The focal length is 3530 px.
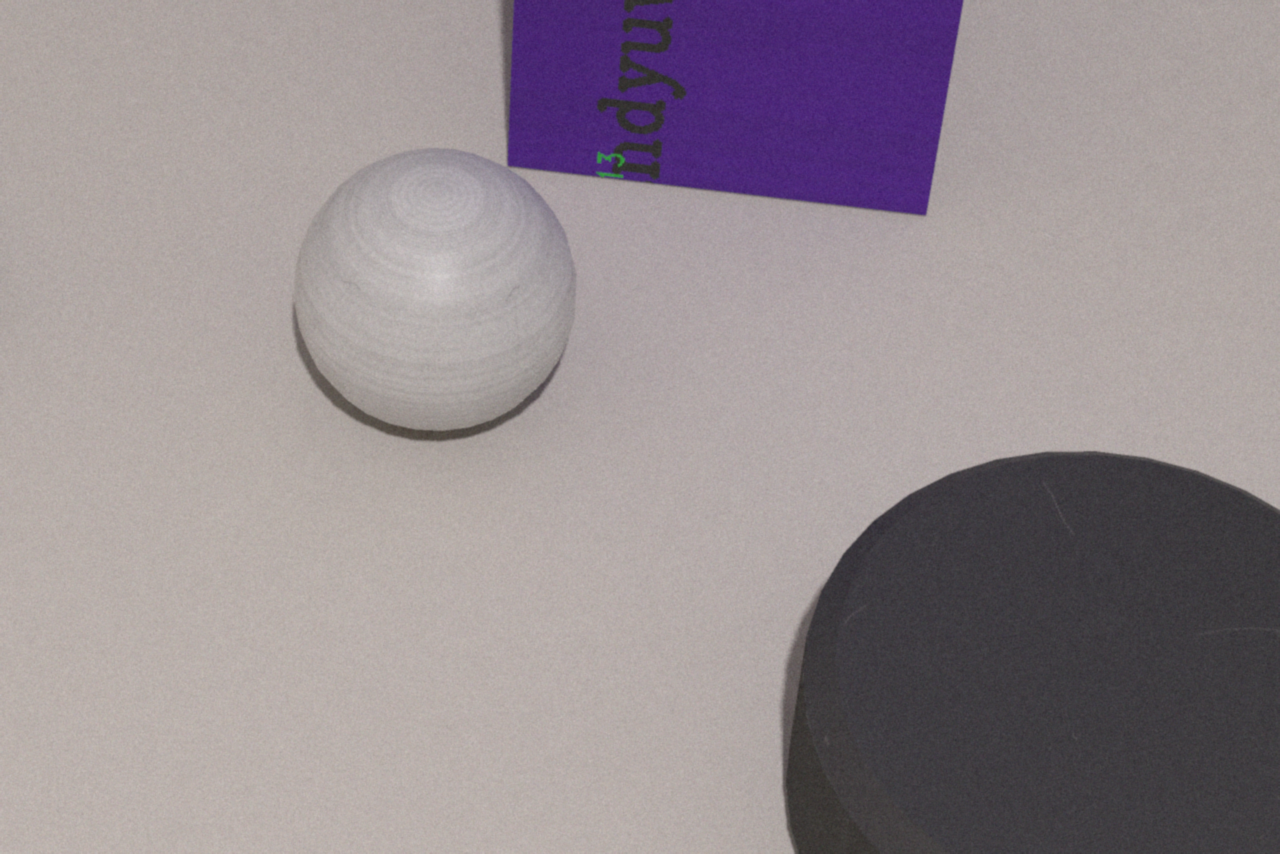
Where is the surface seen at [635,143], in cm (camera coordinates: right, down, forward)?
(-0.1, -4.6, 57.3)

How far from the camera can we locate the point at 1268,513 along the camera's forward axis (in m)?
0.50

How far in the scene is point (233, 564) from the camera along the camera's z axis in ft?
1.73

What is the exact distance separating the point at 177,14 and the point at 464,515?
0.12 metres

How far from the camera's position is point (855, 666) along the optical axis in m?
0.48

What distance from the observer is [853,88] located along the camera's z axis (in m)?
0.56

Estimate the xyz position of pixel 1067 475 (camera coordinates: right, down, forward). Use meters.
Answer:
(0.061, 0.007, 0.501)

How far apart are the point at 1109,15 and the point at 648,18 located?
10.1 cm

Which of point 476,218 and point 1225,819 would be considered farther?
point 476,218

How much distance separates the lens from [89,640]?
0.52 meters

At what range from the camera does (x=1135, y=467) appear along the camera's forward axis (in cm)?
50.2

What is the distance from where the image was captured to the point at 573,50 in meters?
0.56

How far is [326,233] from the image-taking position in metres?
0.52

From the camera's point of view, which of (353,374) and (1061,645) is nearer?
(1061,645)

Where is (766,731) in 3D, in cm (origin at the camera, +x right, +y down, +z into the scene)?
(1.8, 4.4, 51.2)

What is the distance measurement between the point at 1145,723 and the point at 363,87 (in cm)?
19.1

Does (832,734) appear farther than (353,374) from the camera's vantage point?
No

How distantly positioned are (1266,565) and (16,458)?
0.19 m

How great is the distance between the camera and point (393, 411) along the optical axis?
20.71 inches

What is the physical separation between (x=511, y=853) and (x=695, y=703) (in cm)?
3.8

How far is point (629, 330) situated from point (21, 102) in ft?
0.36
